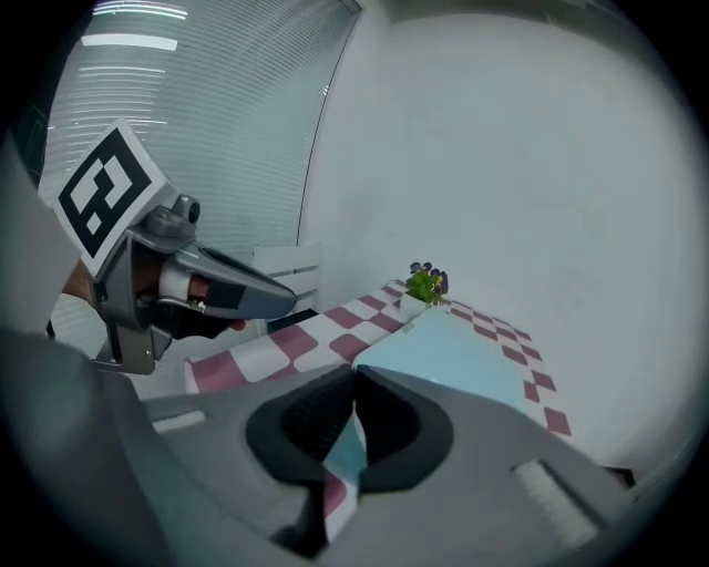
Of the spot at (325, 227) and the spot at (310, 339), the more remote from the camera is the spot at (325, 227).
Of the spot at (216, 390) and the spot at (320, 229), the camera is closer to the spot at (216, 390).
The spot at (307, 164) lies at roughly sixty centimetres from the camera.
When the spot at (246, 392) and the spot at (355, 259) are compared by distance to the camera, the closer is the spot at (246, 392).
The vector from the spot at (246, 392) to the spot at (307, 164) has a length of seventy-nine centimetres.
